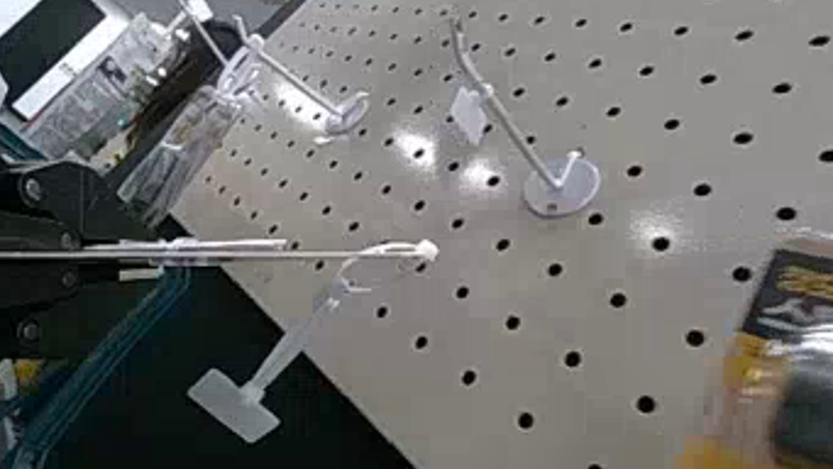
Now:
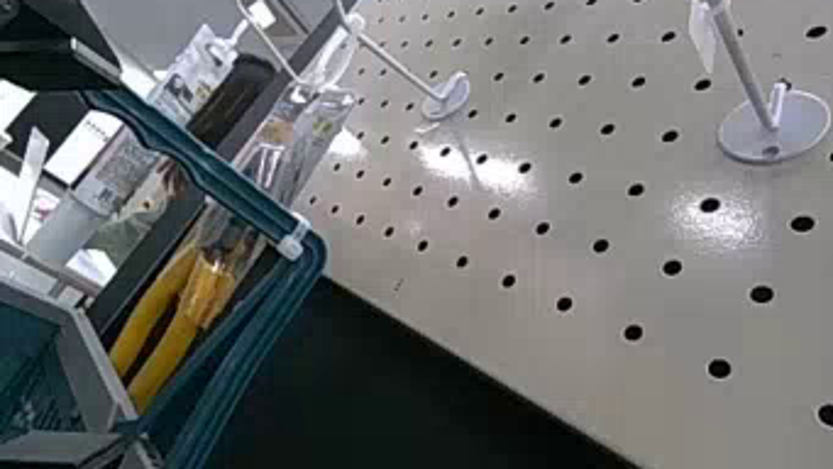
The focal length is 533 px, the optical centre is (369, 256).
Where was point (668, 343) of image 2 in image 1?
[441, 353]
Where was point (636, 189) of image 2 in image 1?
[458, 222]
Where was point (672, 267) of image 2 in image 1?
[462, 292]
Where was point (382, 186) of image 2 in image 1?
[277, 187]
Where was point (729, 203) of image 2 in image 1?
[515, 245]
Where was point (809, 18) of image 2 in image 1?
[613, 99]
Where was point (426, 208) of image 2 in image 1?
[305, 213]
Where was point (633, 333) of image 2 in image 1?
[421, 342]
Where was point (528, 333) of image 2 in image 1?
[351, 333]
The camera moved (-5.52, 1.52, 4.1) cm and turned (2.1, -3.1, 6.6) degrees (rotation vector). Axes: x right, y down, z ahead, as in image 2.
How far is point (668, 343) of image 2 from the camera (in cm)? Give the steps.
Match in image 1: (441, 353)
Lens distortion: small
Corrected for the turn = (441, 353) rotated by (-2.1, 3.1, -6.6) degrees = (483, 364)
Disparity in x = 483 - 668 = -185 px
Pixels from centre = 483 - 369 = 114 px
Depth = (focal length * move right - pixels from centre * move ahead) / disparity = (533 * (-5.52) - 114 * 4.1) / (-185) = (-2942.16 - 467.4) / (-185) = -3409.56 / (-185) = 18.4 cm
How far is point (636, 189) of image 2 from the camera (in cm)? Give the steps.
Match in image 1: (458, 222)
Lens distortion: small
Corrected for the turn = (458, 222) rotated by (-2.1, 3.1, -6.6) degrees = (484, 230)
Disparity in x = 484 - 636 = -152 px
Pixels from centre = 484 - 369 = 115 px
Depth = (focal length * move right - pixels from centre * move ahead) / disparity = (533 * (-5.52) - 115 * 4.1) / (-152) = (-2942.16 - 471.5) / (-152) = -3413.66 / (-152) = 22.5 cm
